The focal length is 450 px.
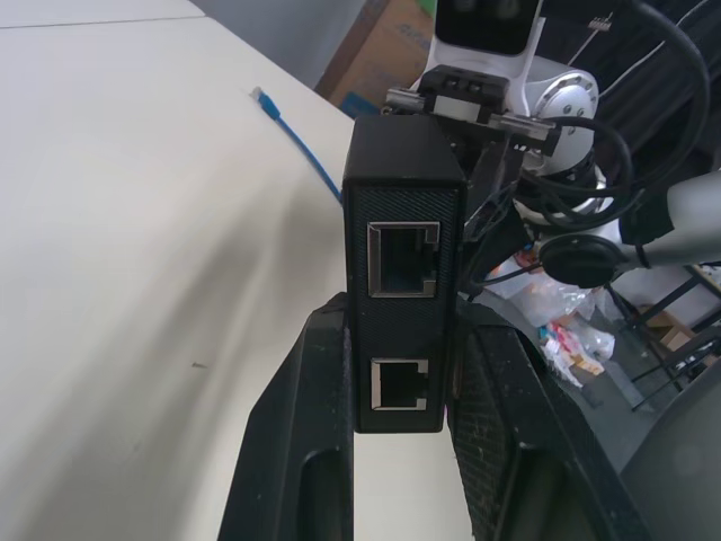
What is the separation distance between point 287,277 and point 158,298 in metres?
0.089

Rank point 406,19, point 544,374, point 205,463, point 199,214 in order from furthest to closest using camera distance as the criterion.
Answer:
point 406,19, point 199,214, point 205,463, point 544,374

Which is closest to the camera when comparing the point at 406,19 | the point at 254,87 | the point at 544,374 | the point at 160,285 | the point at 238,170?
the point at 544,374

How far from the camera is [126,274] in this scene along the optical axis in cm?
21.8

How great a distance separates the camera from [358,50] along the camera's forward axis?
945 millimetres

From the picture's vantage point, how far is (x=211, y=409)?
194 millimetres

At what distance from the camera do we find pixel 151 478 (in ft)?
0.526

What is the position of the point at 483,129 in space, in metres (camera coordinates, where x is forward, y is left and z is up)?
(0.182, -0.050, 0.059)

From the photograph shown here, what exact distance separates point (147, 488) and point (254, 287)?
12.8 centimetres

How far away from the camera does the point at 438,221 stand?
7.7cm

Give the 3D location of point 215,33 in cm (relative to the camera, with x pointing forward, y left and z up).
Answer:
(55.7, 18.3, 30.4)

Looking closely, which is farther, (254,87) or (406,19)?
(406,19)

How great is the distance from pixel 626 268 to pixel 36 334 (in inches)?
14.49

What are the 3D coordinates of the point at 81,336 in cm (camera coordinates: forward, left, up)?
(18.2, 11.5, -2.6)

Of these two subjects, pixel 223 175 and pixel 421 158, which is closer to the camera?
pixel 421 158

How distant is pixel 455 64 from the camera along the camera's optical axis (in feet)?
0.635

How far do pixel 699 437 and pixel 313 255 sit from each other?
27.6 cm

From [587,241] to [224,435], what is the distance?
0.276 metres

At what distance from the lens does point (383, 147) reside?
86mm

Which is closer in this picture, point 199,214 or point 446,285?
point 446,285

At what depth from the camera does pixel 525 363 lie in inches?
2.71

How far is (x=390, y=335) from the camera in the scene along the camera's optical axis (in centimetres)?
8.5

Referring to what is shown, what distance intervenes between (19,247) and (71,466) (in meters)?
0.102
